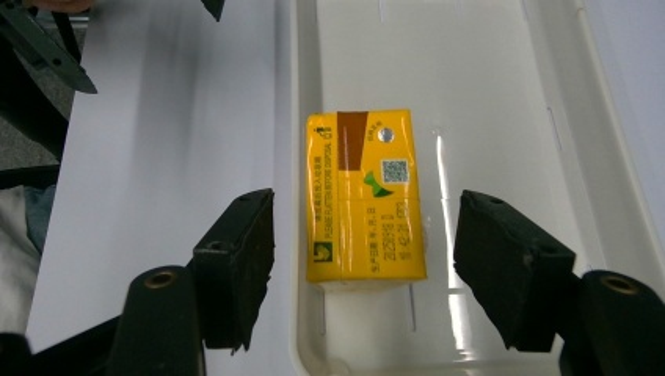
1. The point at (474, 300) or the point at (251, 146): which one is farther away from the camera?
the point at (251, 146)
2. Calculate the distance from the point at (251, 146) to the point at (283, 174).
roughly 3.3cm
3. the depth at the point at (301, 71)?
roughly 23.8cm
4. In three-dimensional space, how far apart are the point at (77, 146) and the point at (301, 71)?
roughly 17.2cm
